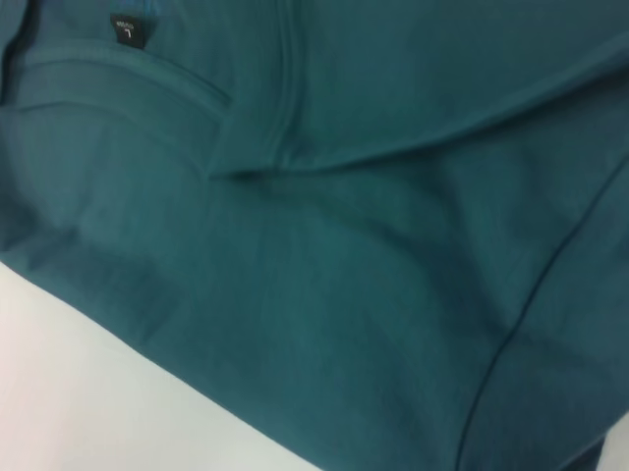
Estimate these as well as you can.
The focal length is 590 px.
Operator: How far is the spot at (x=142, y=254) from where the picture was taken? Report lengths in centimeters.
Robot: About 28 cm.
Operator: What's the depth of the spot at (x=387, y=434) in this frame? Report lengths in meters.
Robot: About 0.22 m.
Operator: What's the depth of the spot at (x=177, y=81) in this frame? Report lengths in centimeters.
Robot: About 27 cm.
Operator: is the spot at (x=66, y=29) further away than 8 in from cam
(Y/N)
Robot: Y.
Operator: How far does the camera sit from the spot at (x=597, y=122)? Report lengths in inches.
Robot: About 8 in.
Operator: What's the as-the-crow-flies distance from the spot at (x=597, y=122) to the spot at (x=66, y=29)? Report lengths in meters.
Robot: About 0.26 m.
